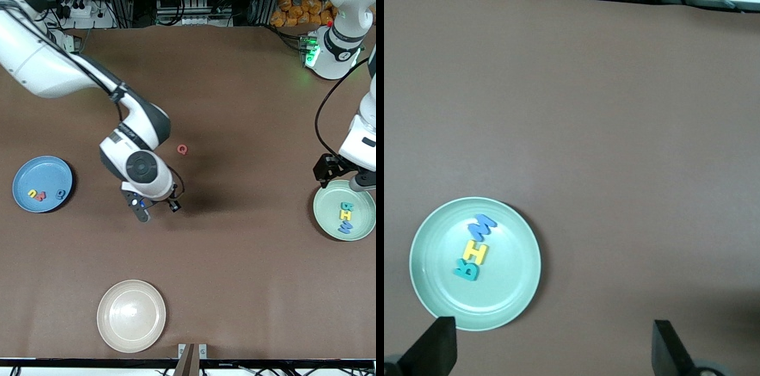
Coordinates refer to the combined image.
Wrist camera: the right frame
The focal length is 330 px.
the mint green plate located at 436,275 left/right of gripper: left
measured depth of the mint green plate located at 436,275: 51.4 cm
